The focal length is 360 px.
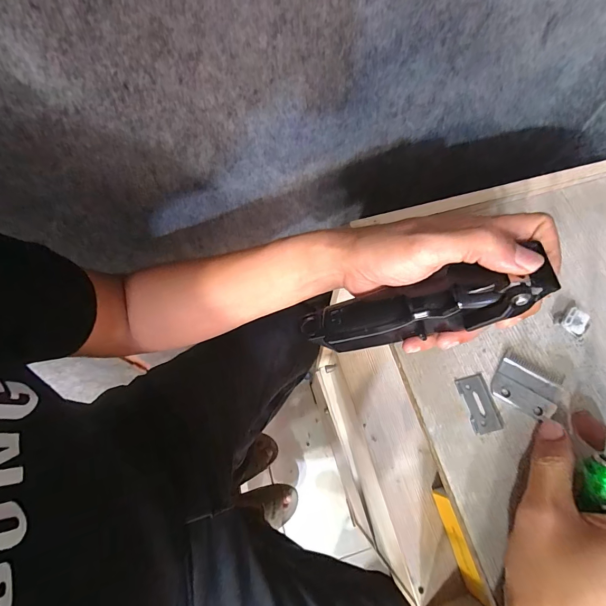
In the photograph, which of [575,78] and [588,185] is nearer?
[588,185]

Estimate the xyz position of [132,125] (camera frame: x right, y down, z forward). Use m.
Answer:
(-0.150, -0.156, 0.315)

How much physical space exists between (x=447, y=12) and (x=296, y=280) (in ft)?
0.871

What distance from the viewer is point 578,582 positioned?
0.578ft

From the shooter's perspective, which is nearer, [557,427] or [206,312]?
[557,427]

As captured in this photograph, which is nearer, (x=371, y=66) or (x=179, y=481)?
(x=371, y=66)

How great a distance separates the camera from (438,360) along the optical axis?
28.1 cm

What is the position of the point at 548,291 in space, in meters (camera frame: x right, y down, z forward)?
(0.146, -0.007, 0.213)

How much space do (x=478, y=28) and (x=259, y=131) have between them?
223 mm

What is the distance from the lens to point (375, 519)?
0.654 m

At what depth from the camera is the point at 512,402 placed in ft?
0.877

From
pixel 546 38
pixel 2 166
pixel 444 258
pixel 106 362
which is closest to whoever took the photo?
pixel 444 258

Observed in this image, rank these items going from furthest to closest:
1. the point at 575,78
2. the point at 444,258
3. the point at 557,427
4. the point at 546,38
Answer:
the point at 575,78 → the point at 546,38 → the point at 557,427 → the point at 444,258

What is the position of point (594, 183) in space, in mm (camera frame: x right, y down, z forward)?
(276, -114, 341)

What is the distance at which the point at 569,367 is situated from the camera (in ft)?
0.914

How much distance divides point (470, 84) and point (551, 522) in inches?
16.27

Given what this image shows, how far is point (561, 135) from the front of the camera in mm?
465

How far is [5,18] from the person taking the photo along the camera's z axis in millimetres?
225

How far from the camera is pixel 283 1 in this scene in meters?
0.265

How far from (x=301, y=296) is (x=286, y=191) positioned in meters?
0.199

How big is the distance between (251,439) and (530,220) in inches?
26.19

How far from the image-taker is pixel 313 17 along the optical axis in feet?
0.921

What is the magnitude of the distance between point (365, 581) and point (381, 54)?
0.716m
